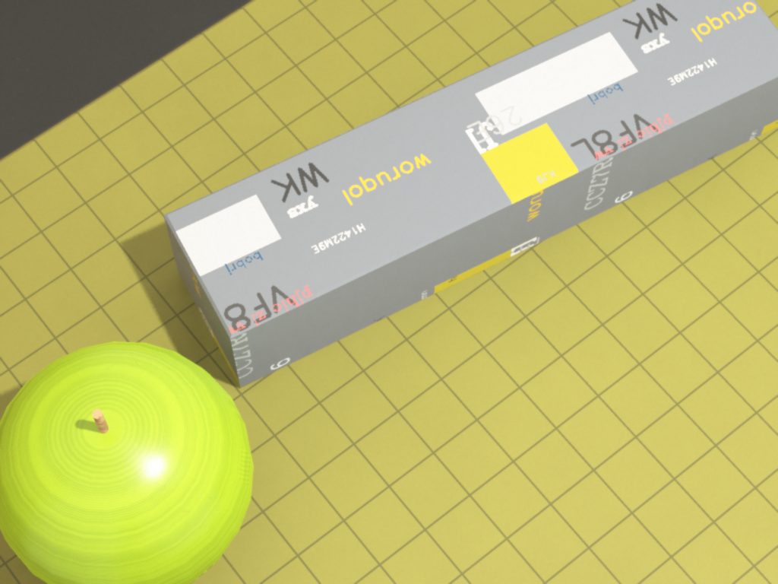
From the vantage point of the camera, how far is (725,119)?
0.485m

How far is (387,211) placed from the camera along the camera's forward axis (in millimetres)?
457

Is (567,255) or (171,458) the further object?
(567,255)

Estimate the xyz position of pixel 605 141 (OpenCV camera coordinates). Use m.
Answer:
(0.063, -0.044, 0.467)

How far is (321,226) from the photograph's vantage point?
1.491 feet

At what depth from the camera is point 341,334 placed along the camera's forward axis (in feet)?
1.561

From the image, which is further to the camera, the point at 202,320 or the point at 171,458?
the point at 202,320

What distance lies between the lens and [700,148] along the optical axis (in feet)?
1.623

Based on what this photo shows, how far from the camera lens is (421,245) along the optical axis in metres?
0.452

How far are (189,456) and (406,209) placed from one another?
101 mm

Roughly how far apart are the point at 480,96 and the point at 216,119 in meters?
0.091

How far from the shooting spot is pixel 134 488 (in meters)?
0.395

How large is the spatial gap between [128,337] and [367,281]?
0.078m

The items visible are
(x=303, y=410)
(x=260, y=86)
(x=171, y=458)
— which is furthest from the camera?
(x=260, y=86)

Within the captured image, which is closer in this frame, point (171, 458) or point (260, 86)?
point (171, 458)

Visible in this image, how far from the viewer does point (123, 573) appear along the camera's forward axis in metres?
0.402

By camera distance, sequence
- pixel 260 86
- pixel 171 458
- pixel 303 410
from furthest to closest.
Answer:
pixel 260 86
pixel 303 410
pixel 171 458

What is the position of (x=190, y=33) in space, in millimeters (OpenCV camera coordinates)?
(-182, -236, 1472)

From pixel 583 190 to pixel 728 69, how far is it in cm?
5.7

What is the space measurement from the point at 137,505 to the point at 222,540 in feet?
0.098

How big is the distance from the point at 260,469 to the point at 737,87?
0.179 meters

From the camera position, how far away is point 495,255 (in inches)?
19.05

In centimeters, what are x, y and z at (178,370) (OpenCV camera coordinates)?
(-5.4, 2.0, 41.6)
